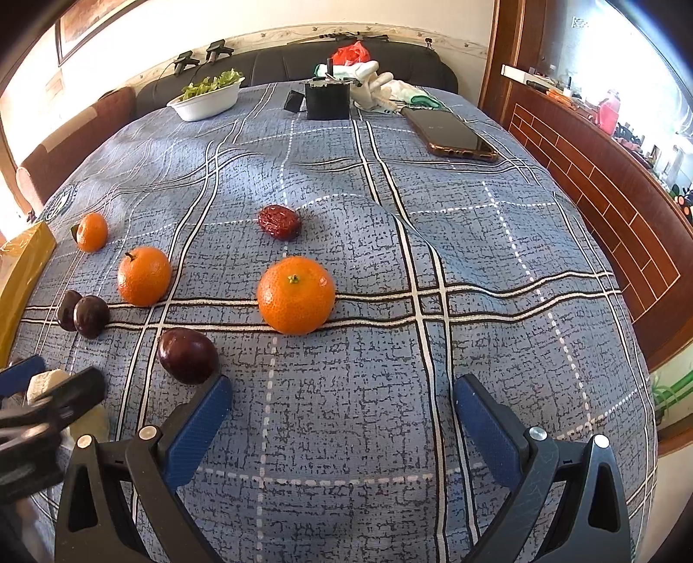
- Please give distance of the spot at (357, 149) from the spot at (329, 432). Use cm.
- 24.4 cm
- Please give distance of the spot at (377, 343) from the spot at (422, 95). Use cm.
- 41.7 cm
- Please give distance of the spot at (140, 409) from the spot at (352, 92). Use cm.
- 38.5 cm
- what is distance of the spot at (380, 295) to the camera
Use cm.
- 13.5 cm
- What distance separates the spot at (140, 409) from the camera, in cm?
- 9.9 cm
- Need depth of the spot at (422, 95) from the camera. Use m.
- 0.321 m
